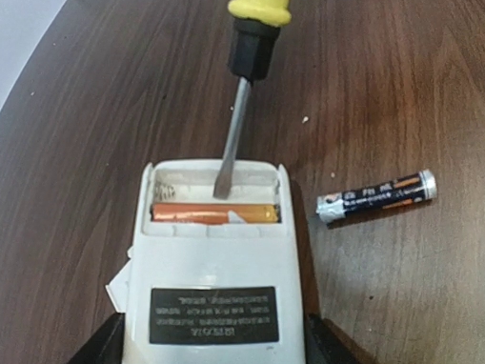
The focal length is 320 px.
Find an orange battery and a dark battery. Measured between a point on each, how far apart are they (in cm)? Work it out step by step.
Orange battery: at (212, 214), depth ≈ 10.8 cm
Dark battery: at (416, 188), depth ≈ 9.2 cm
Difference in the image plane ≈ 6.9 cm
Depth difference = 10.8 − 9.2 = 1.6 cm
Straight-line distance = √(difference in the image plane² + depth difference²) = √(6.9² + 1.6²) = 7.1 cm
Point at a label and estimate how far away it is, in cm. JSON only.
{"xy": [186, 316], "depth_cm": 8.4}
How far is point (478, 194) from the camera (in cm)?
8.2
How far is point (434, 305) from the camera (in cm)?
7.8
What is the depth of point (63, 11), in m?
0.558
